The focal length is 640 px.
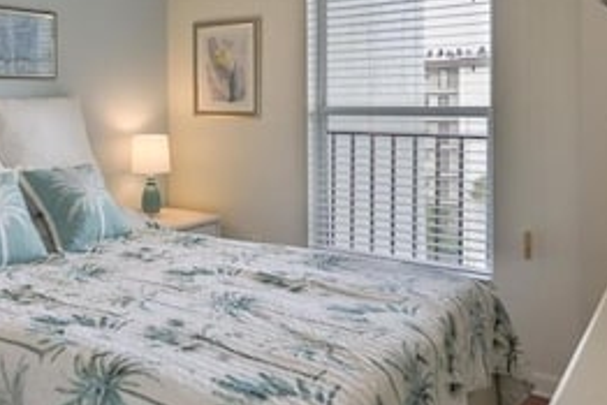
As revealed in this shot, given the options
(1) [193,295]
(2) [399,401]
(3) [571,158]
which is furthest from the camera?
(3) [571,158]

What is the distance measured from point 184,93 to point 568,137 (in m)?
2.18

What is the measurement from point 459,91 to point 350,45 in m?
0.64

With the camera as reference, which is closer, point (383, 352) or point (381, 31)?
point (383, 352)

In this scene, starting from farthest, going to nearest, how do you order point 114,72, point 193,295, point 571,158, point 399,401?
point 114,72 > point 571,158 > point 193,295 > point 399,401

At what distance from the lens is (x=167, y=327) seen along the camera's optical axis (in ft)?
6.01

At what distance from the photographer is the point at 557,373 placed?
128 inches

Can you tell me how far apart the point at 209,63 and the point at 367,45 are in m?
1.01

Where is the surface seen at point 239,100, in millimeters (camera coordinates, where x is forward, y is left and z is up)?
(3857, 400, 629)

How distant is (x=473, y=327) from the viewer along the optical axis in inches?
91.0

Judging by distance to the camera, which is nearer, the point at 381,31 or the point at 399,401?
the point at 399,401

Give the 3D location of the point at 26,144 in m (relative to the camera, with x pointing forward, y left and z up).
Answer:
(2.85, 1.32, 0.27)

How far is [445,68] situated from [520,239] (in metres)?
0.87

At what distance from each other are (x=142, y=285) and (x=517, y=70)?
6.58 feet

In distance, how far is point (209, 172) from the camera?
4.05 m

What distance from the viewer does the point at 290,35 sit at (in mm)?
3674

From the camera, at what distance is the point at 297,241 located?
3.80 meters

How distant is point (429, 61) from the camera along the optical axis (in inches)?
132

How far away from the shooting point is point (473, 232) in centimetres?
337

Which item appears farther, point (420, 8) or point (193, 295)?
point (420, 8)

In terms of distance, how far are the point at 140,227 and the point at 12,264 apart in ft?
2.58

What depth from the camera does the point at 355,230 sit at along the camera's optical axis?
3.69 metres

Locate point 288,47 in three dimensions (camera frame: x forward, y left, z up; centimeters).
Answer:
(369, 10, 91)
